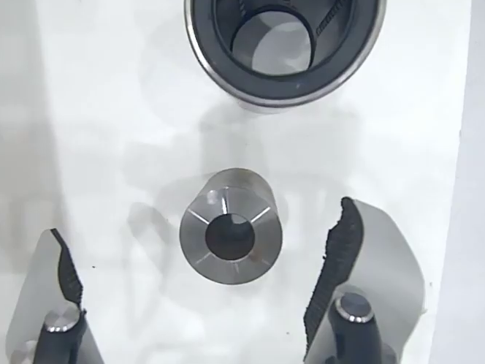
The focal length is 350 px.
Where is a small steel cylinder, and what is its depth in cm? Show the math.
Position in the image: (231, 236)
Edge pixels: (180, 240), (277, 215)
Size in the image = √((277 − 180)² + (240 − 215)²) = 100 px
Actual size ≈ 3.6 cm
Distance = focal length × actual size / size in the image = 350 × 3.6 / 100 = 12.6 cm
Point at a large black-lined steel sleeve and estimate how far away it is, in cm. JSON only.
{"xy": [285, 40], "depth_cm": 14.9}
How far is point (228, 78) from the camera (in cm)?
9.0
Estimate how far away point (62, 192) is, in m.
0.185
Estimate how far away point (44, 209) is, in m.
0.189
